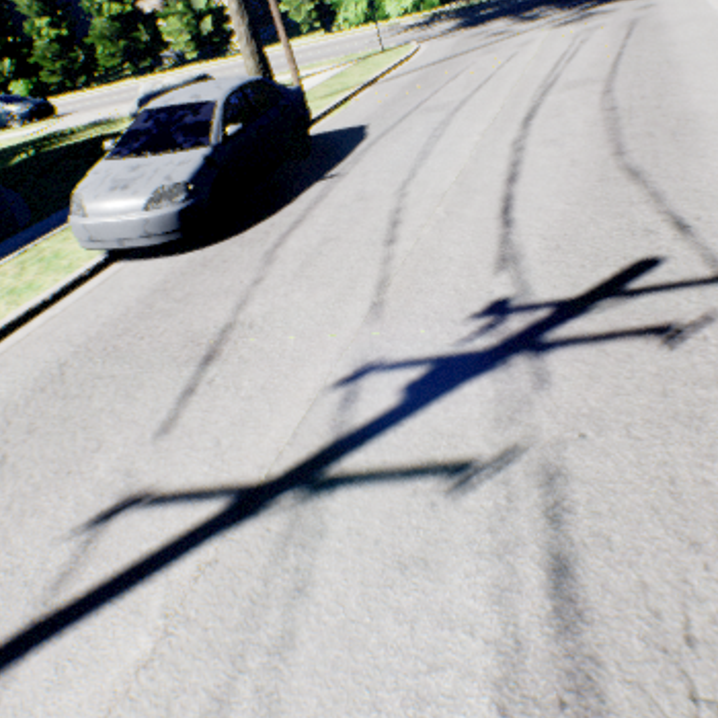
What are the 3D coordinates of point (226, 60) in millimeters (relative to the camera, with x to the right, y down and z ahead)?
(-7749, -17509, 36604)

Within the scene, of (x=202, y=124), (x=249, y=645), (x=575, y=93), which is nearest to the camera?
(x=249, y=645)

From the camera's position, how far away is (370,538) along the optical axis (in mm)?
3571

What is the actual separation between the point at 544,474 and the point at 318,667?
1417 mm

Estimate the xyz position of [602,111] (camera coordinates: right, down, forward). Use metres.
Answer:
(3.56, -3.60, 8.87)

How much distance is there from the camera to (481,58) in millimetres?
15606

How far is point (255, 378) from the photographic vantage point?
207 inches

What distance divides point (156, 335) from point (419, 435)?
132 inches

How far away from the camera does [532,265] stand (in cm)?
555

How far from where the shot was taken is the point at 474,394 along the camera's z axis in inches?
169

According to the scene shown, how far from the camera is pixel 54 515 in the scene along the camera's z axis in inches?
179

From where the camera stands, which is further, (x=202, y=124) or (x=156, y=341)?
(x=202, y=124)

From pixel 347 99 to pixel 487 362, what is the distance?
40.5ft

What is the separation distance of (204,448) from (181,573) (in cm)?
104

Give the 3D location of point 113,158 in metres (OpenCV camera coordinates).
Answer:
(-3.34, -2.77, 8.92)

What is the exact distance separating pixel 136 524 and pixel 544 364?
2.69 m

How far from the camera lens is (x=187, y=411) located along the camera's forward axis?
202 inches

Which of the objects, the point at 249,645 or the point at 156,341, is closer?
the point at 249,645

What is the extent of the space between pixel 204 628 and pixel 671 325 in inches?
130

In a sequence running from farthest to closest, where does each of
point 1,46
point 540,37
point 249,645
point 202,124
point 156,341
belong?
point 1,46 → point 540,37 → point 202,124 → point 156,341 → point 249,645

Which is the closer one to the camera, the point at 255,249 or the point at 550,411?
the point at 550,411

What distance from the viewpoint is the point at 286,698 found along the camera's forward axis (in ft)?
9.87

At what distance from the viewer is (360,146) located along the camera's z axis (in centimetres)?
1081
